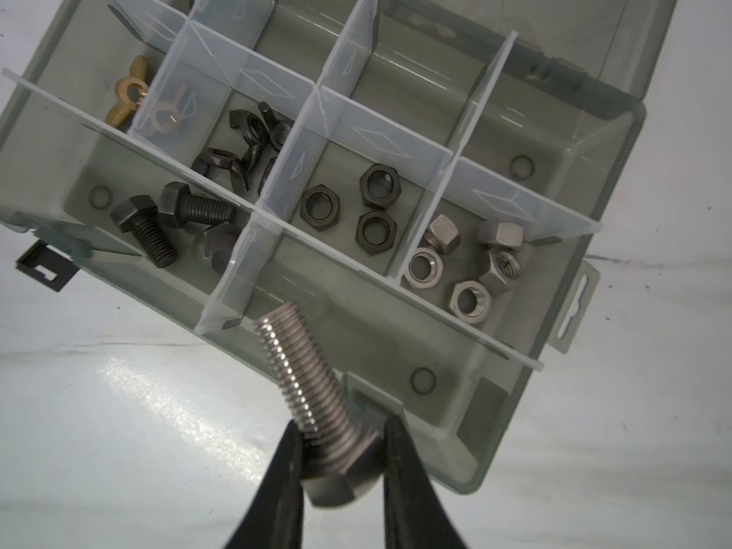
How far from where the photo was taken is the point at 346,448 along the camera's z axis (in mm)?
79

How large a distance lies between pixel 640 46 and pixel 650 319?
151 millimetres

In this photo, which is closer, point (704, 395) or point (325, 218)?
point (325, 218)

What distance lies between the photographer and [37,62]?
0.145 meters

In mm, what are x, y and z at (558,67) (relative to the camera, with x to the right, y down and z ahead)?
(96, -98, 159)

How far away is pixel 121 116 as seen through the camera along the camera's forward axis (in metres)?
0.180

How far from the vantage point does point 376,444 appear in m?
0.082

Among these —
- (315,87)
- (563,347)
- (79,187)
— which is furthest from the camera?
(79,187)

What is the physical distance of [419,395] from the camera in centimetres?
19.8

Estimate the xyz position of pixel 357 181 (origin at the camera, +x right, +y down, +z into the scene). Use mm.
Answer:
(-7, -57, 198)

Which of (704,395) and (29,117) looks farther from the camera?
(704,395)

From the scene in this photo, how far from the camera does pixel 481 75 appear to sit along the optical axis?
0.585ft

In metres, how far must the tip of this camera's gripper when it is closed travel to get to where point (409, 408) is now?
0.111

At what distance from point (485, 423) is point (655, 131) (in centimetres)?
20.5

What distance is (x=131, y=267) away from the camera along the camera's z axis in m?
0.176

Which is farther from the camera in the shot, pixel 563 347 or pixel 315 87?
pixel 563 347

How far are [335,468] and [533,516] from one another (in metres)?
0.192

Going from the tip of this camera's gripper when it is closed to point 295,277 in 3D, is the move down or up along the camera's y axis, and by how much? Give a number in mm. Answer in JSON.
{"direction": "up", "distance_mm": 45}

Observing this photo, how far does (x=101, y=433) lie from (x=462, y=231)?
0.863 feet

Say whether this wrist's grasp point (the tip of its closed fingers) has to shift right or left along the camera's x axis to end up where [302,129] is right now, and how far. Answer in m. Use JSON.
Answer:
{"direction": "left", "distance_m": 0.023}

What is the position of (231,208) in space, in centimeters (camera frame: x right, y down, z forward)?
(-8.2, -3.8, 18.0)

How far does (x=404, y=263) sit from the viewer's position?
143 millimetres

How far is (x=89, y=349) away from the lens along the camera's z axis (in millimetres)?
191

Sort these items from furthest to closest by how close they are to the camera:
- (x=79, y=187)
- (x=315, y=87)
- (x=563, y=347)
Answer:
(x=79, y=187) → (x=563, y=347) → (x=315, y=87)

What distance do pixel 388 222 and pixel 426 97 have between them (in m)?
0.084

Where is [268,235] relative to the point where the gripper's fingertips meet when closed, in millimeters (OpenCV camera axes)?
(-47, -67, 73)

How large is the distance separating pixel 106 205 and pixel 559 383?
0.311 meters
